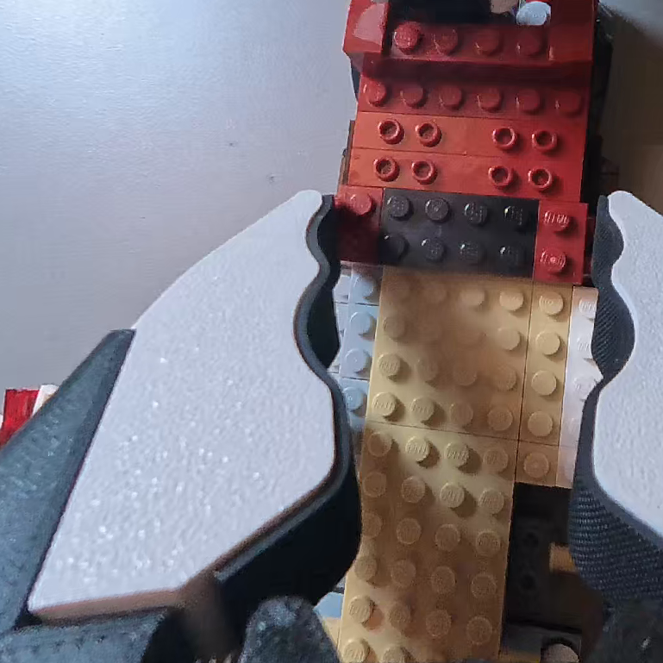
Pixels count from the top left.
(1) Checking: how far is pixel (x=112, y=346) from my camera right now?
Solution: approx. 9.7 centimetres
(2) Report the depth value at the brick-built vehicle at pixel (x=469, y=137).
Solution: approx. 13.6 centimetres
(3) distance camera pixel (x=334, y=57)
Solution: approx. 17.4 centimetres
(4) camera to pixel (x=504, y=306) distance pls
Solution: approx. 13.7 centimetres
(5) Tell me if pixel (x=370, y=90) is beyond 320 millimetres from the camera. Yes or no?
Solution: no
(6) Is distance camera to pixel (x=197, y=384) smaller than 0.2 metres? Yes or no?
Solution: yes
